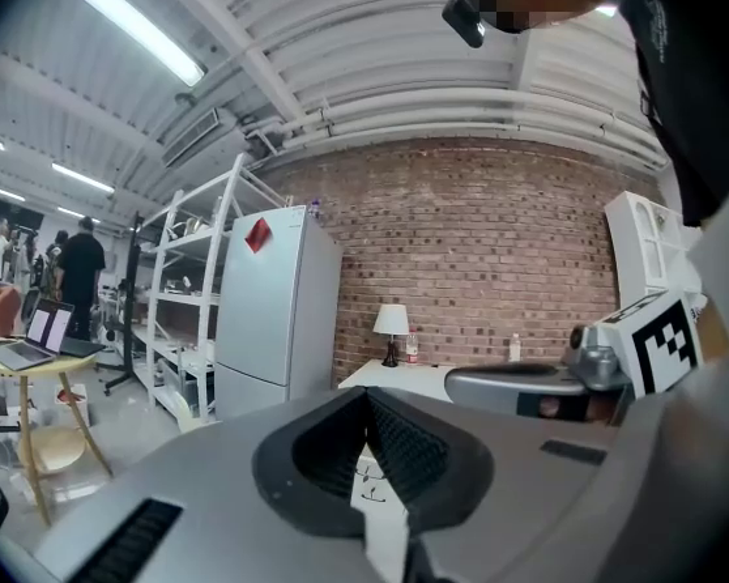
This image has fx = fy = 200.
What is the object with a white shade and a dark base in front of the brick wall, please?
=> A table lamp.
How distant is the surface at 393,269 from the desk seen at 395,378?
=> That's roughly 28.3 inches.
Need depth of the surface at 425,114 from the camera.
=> That's 45.9 inches.
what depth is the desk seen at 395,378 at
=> It's roughly 34.6 inches from the lens.
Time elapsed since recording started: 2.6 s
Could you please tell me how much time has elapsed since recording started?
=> 2.6 s
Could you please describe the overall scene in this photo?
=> This is a wide-angle view of an indoor workspace with a brick wall, exposed ceiling pipes and bright strip lights, seen from a gripper in the foreground. A refrigerator, white shelving and a white surface holding a lamp stand around the room. A few people are visible in the background on the left, near a table with a laptop.
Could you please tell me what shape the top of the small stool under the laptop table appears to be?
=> It appears to be round.
